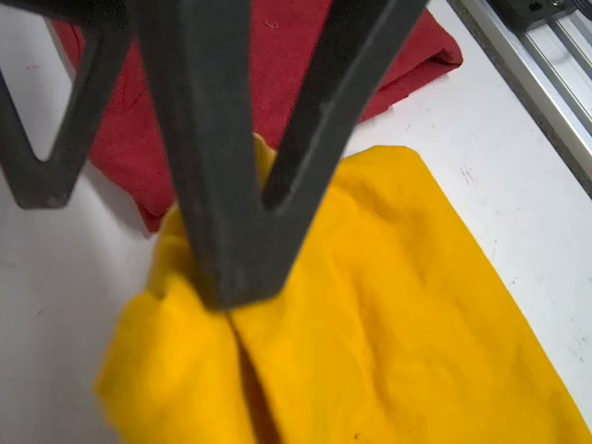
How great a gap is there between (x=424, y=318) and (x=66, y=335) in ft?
0.589

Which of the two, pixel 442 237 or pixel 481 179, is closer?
pixel 442 237

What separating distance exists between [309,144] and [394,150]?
0.175 metres

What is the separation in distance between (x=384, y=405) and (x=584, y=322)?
0.131m

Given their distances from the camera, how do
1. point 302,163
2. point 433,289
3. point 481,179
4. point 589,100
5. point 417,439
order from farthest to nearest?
1. point 589,100
2. point 481,179
3. point 433,289
4. point 417,439
5. point 302,163

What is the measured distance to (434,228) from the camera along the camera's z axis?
0.722ft

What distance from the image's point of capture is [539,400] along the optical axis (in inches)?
7.96

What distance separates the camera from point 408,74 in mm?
258

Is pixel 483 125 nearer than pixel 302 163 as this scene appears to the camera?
No

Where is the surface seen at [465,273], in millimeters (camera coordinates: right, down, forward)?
(89, 25, 215)

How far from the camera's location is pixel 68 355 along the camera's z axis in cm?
18.9

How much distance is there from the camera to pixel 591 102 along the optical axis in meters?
0.282

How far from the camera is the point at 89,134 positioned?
0.388 ft

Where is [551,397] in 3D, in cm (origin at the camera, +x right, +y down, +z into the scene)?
(12.5, 8.1, 20.3)

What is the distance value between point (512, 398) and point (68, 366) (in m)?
0.217

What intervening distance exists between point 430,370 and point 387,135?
13.2 centimetres

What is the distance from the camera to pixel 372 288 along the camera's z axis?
0.204 metres

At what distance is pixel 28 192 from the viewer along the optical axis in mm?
110

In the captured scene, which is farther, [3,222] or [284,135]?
[3,222]

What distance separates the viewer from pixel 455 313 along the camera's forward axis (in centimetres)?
20.9

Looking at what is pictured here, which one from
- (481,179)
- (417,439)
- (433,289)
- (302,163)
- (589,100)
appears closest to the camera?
(302,163)

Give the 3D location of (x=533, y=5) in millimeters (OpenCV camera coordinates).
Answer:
(170, -146, 294)

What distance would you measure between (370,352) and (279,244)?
0.142 m
